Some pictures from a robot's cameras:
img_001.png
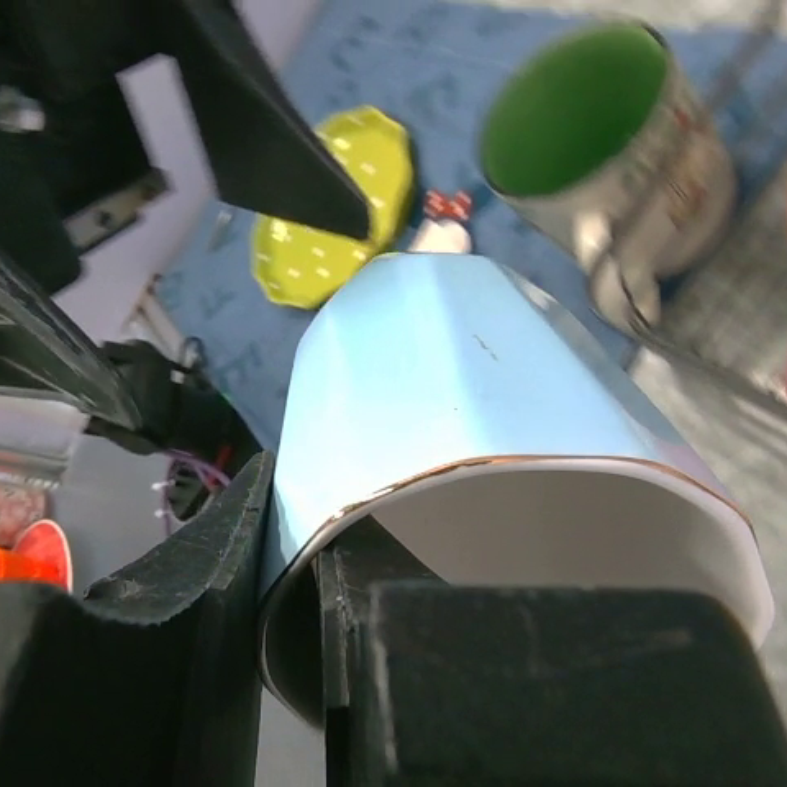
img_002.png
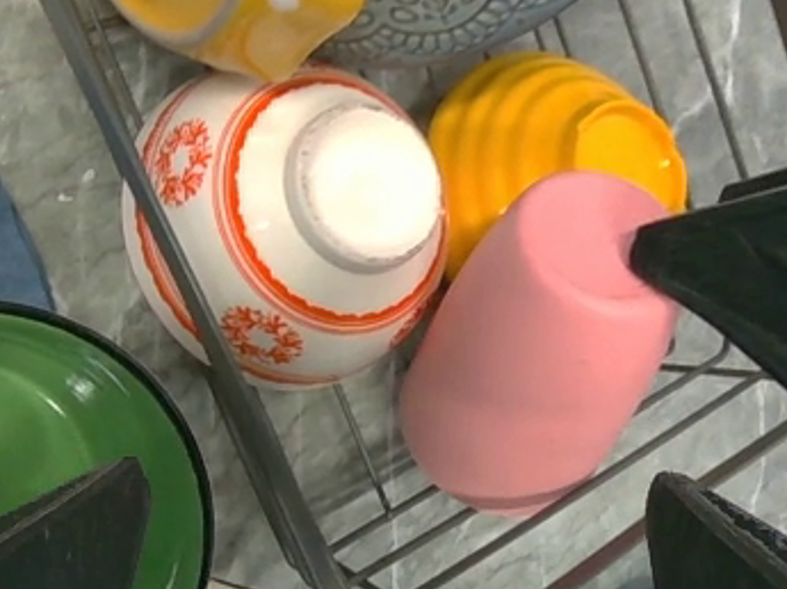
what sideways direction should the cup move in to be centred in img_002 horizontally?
left
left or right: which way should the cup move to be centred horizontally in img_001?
left
